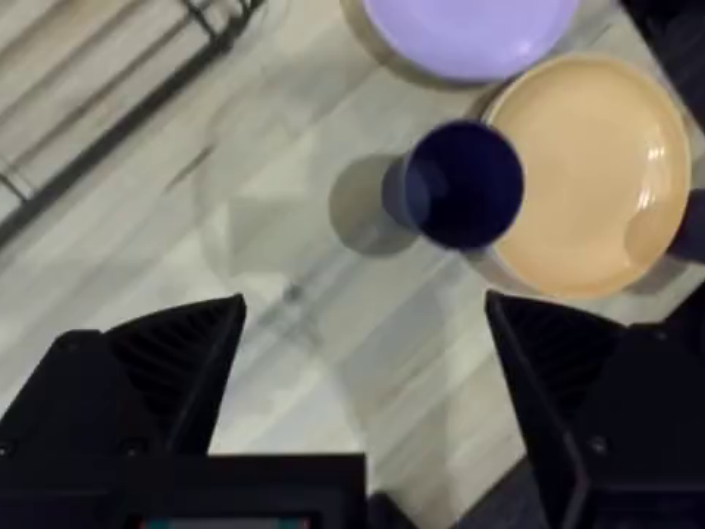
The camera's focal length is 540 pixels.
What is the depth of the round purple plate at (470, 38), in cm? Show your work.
True size: about 12.7 cm
Opposite edges: (387, 40), (557, 40)
Size in pixels = 557 - 387 = 170 px
Distance = focal length * true size / size in pixels = 540 * 12.7 / 170 = 40.3 cm
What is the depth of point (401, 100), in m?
0.404
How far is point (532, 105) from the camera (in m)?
0.398
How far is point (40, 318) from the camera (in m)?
0.372
